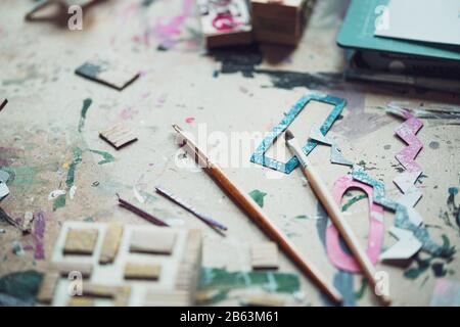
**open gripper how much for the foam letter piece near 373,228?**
approximately 38 millimetres

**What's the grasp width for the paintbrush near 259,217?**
approximately 8 millimetres

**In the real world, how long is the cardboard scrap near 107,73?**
approximately 52 millimetres

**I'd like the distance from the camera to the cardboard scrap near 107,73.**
approximately 641 millimetres

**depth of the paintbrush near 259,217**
approximately 515 millimetres

